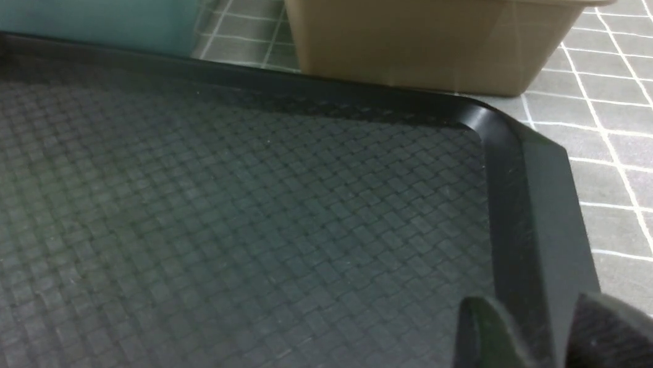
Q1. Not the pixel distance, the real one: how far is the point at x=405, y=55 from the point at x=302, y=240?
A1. Approx. 6.5 inches

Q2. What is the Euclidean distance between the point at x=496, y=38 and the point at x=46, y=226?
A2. Approx. 11.5 inches

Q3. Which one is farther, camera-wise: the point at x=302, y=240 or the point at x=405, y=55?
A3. The point at x=405, y=55

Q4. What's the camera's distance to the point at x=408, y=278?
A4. Approx. 11.1 inches

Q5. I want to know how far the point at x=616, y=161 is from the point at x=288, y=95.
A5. Approx. 8.8 inches

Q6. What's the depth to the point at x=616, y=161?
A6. Approx. 14.5 inches

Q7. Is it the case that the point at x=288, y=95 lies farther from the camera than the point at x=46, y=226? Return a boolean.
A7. True

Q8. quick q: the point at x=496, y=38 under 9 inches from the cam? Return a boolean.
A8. False

